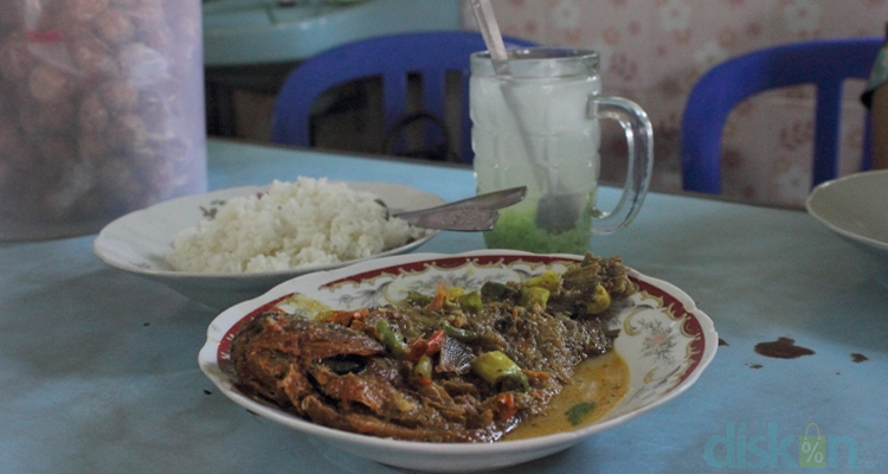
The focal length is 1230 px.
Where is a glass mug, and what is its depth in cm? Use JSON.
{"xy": [553, 147], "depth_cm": 75.6}
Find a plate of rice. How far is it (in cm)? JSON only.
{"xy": [261, 236], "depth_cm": 73.2}
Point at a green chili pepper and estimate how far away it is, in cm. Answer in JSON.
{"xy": [499, 369], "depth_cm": 57.8}
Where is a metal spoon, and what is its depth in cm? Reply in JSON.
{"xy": [463, 211], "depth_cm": 73.7}
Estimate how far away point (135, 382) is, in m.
0.648
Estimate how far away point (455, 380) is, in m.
0.576
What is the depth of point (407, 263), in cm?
69.2
